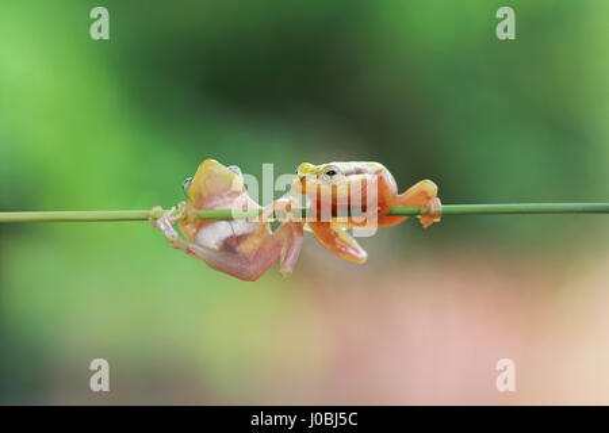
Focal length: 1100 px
Prompt: how far away is the frog at <232, 234> from the camera in this shot
I need it in centimeters. No need to be exact. Spell it out.
Response: twenty-four centimetres

Prompt: What's the distance from my viewpoint to the point at <309, 213> (centimeters)? No need to be exact. Spell it out.
Response: twenty-four centimetres

Prompt: From the camera's point of view, is the point at <271, 211> more than 10 centimetres away? Answer yes or no.
Response: yes

Prompt: Measure how far the frog at <232, 234> and the point at <353, 253> are from each other. I need it in centimeters. No need to be exact. Spell it out.
Response: three centimetres

Prompt: does the point at <353, 253> sit further than 20 centimetres away from the lens
Answer yes or no.
Response: yes

